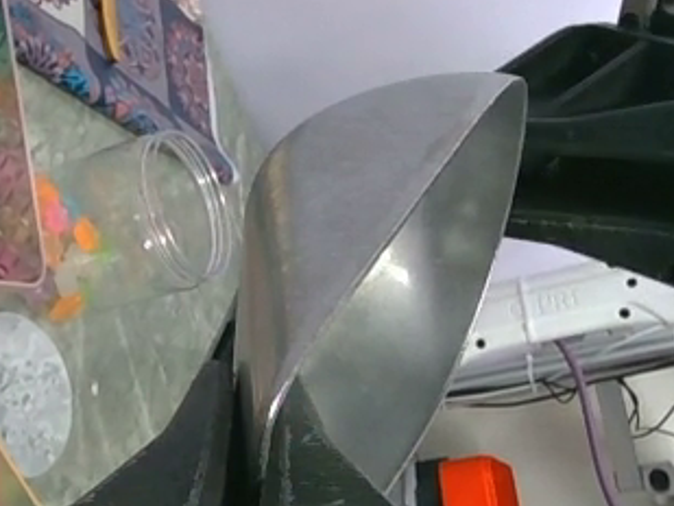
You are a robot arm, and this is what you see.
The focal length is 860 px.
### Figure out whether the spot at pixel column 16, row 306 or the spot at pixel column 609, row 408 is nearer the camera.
The spot at pixel column 16, row 306.

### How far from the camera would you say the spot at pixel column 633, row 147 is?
222 mm.

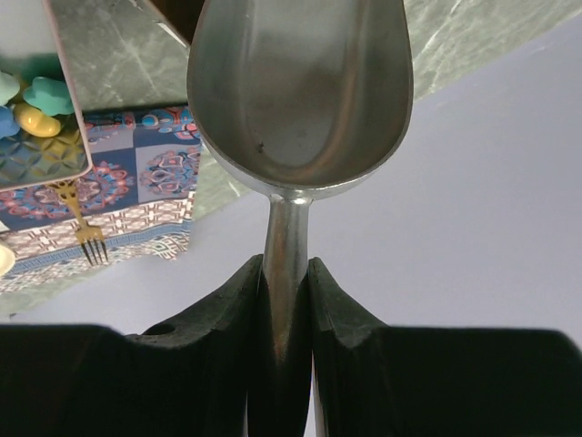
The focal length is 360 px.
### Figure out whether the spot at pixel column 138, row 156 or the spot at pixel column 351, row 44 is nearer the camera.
The spot at pixel column 351, row 44.

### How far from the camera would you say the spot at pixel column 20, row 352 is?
33 mm.

